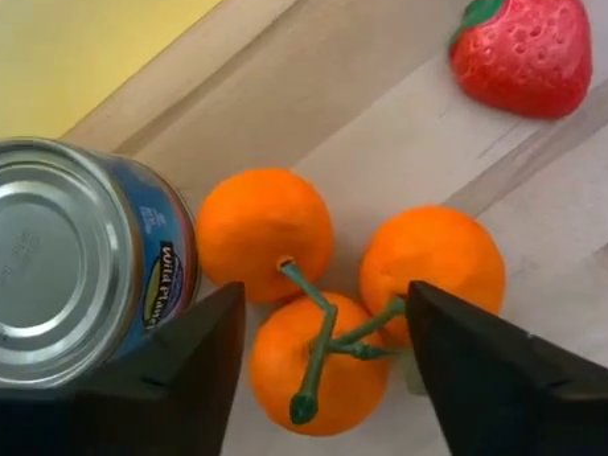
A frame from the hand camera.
Is the tin can at 53,266 positioned less than 200 millimetres from the arm's fingertips? -> Yes.
Is the green stem at 305,398 positioned less than 60 millimetres from the arm's fingertips? -> Yes.
Is the orange fruit at 432,246 positioned less than 15 millimetres from the arm's fingertips? -> No.
Is the red strawberry at 520,41 positioned less than 60 millimetres from the arm's fingertips? -> No.
